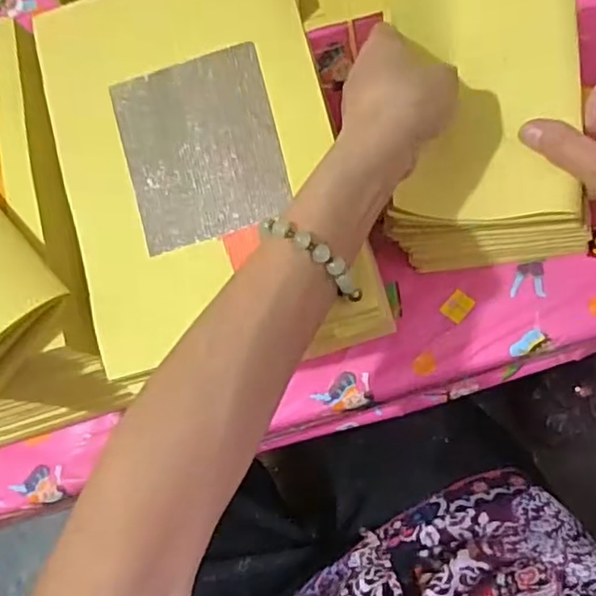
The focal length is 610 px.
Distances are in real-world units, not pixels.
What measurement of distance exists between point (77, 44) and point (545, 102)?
0.915ft

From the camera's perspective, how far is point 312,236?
28.4cm

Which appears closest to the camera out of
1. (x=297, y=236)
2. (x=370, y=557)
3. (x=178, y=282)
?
(x=297, y=236)

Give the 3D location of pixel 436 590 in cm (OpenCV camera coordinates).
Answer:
(10.4, 22.0, 43.3)

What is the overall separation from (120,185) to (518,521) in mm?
405

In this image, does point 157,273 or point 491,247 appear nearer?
point 157,273

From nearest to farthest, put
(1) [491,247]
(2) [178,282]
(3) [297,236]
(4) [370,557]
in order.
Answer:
(3) [297,236] → (2) [178,282] → (1) [491,247] → (4) [370,557]

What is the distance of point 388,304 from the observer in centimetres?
44.7

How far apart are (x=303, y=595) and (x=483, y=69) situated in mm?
440

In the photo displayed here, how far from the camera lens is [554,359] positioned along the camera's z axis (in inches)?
17.96

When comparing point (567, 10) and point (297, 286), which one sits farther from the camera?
point (567, 10)

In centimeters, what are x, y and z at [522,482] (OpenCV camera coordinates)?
(20.1, 16.4, 51.8)

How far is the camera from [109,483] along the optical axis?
23.5 centimetres

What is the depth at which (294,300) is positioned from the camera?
282mm

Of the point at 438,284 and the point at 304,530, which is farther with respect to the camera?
the point at 304,530

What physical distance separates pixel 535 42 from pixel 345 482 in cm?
42.3

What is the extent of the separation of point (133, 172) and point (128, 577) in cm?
23.5

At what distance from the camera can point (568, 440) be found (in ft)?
3.17

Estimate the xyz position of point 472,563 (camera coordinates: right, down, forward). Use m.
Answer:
(0.134, 0.205, 0.446)

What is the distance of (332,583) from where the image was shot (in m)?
0.51

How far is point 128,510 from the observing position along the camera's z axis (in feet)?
0.75

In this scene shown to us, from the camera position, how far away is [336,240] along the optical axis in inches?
11.74

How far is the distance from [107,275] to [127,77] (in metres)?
0.12
